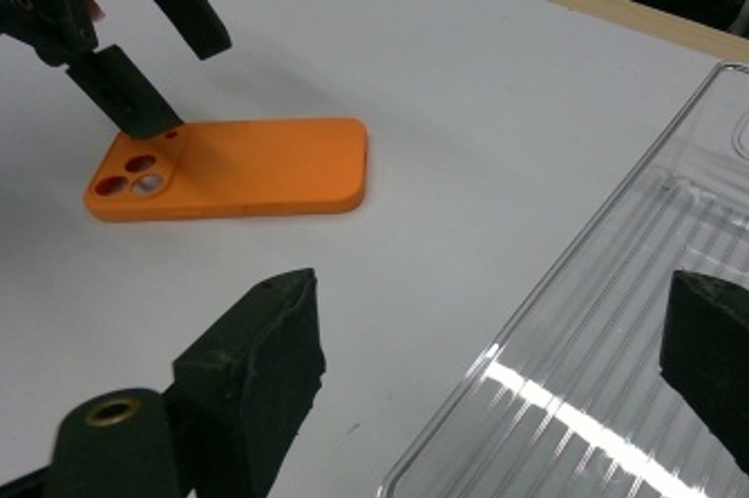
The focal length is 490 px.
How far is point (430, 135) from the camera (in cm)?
31.5
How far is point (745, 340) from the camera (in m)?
0.077
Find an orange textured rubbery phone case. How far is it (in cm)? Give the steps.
Pixel: (276, 166)
Edges: (96, 174), (364, 164)
Apparent size = sqrt((364 - 96)^2 + (174 - 164)^2) = 268 px
Actual size: about 14.8 cm
Distance = focal length * actual size / apparent size = 490 * 14.8 / 268 = 27.1 cm
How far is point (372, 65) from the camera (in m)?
0.365
